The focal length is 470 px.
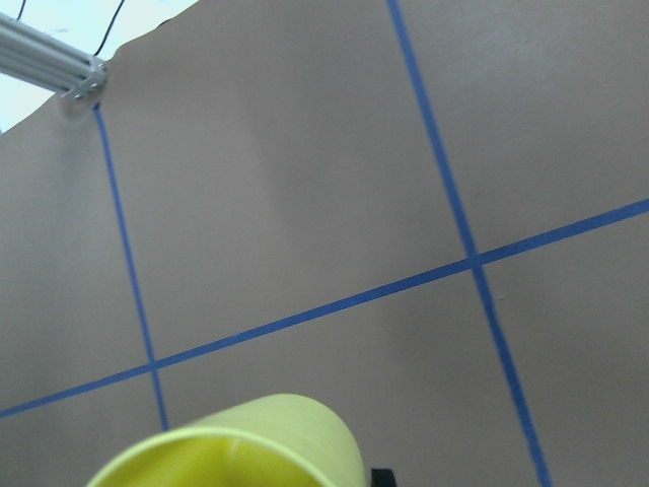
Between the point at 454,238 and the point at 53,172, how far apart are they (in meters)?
0.56

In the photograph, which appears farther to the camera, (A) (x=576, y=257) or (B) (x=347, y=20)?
(B) (x=347, y=20)

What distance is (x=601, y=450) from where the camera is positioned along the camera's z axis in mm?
380

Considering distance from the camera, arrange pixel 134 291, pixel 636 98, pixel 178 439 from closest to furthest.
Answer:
pixel 178 439 → pixel 636 98 → pixel 134 291

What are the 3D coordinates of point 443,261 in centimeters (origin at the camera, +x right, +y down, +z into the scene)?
(11.2, 1.8, 43.9)

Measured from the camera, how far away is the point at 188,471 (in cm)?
13.2

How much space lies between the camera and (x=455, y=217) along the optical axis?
43.7cm

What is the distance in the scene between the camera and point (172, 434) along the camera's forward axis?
12.9 cm

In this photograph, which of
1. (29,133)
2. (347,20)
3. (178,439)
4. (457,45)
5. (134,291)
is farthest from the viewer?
(29,133)

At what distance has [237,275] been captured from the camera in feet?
1.74

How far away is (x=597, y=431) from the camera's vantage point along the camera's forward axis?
38.2 centimetres

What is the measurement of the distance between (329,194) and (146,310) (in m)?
0.28

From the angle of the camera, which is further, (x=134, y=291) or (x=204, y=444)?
(x=134, y=291)

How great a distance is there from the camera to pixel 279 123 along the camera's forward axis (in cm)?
52.0

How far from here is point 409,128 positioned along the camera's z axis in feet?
1.51

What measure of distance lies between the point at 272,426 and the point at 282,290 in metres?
0.38

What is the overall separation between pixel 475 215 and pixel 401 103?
0.438 feet

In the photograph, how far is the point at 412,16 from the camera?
464mm

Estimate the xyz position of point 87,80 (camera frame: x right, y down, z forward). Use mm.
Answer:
(-307, -209, 604)

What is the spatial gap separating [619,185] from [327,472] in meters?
0.38

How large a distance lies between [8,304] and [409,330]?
1.959 feet

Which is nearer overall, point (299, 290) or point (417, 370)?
point (417, 370)

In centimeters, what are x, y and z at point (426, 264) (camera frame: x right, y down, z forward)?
(9.7, 2.2, 44.6)
